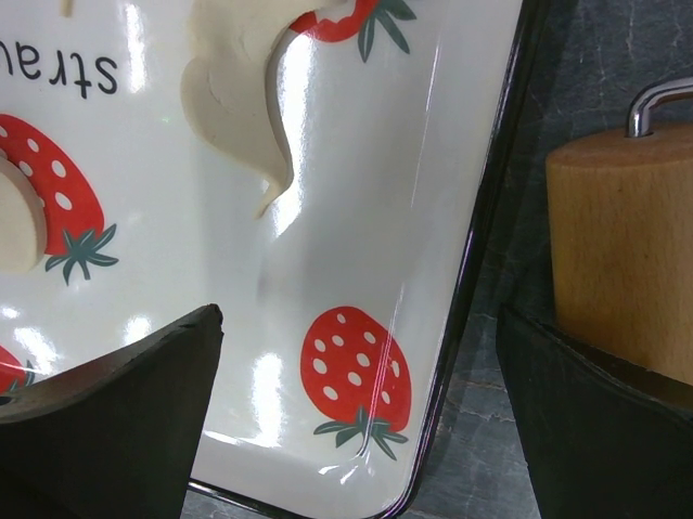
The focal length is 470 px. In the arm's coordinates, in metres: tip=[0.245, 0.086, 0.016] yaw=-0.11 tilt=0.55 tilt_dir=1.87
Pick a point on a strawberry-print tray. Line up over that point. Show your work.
Strawberry-print tray: at (336, 277)
Spot straight below the gripper: (365, 301)
Error right in the picture ≈ -0.010 m
Error up in the picture ≈ 0.008 m
Picture right, in the arm's axes = (cos(yaw), sin(yaw)) = (cos(-0.11), sin(-0.11)) = (0.994, -0.110)
Picture up, in the arm's axes = (-sin(yaw), cos(yaw)) = (0.110, 0.994)
Move = error right * picture right + error up * picture up = -0.010 * (0.994, -0.110) + 0.008 * (0.110, 0.994) = (-0.009, 0.009) m
Target = tip + move = (0.245, 0.086) + (-0.009, 0.009) = (0.236, 0.095) m
Length of the move = sqrt((-0.009)^2 + 0.009^2) = 0.013 m
Already lined up (within 0.02 m)? 0.013 < 0.02, so yes
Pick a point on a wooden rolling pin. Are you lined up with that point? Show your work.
Wooden rolling pin: at (646, 187)
Spot straight below the gripper: (365, 301)
Error right in the picture ≈ 0.067 m
Error up in the picture ≈ 0.051 m
Picture right, in the arm's axes = (cos(yaw), sin(yaw)) = (cos(-0.11), sin(-0.11)) = (0.994, -0.110)
Picture up, in the arm's axes = (-sin(yaw), cos(yaw)) = (0.110, 0.994)
Move = error right * picture right + error up * picture up = 0.067 * (0.994, -0.110) + 0.051 * (0.110, 0.994) = (0.072, 0.043) m
Target = tip + move = (0.245, 0.086) + (0.072, 0.043) = (0.317, 0.129) m
Length of the move = sqrt(0.072^2 + 0.043^2) = 0.084 m
Lined up (within 0.02 m)? 0.084 >= 0.02, so no
